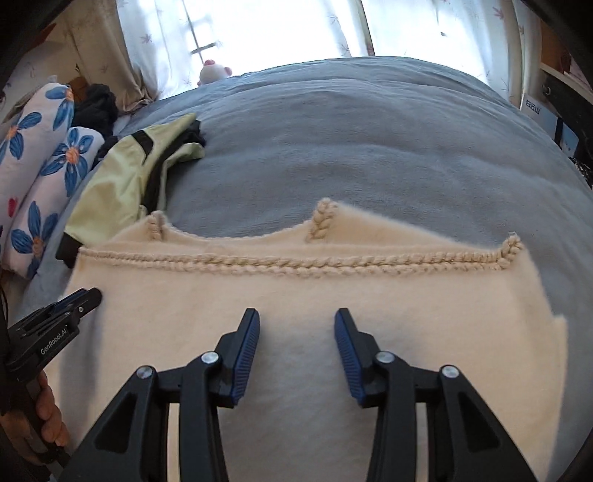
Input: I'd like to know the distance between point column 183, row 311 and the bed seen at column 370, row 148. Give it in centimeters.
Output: about 27.0 cm
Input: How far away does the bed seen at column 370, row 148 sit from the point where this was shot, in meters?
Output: about 0.254 m
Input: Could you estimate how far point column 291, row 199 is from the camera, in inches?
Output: about 8.8 in
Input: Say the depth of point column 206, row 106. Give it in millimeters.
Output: about 476 mm
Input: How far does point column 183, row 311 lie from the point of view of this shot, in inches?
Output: about 5.3 in
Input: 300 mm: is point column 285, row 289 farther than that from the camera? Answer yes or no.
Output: no
